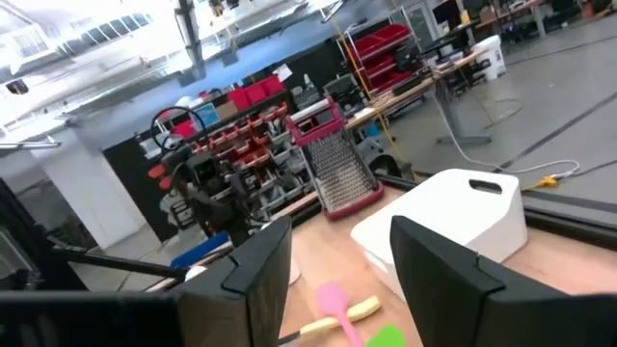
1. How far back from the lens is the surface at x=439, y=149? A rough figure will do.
I'd say 324 centimetres.
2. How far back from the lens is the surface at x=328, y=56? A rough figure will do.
I'd say 483 centimetres.
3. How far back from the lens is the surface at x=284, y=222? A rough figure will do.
I'd say 10 centimetres.
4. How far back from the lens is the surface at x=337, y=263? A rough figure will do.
I'd say 55 centimetres.
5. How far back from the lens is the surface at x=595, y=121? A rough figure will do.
I'd say 228 centimetres.
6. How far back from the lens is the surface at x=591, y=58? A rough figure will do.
I'd say 352 centimetres.
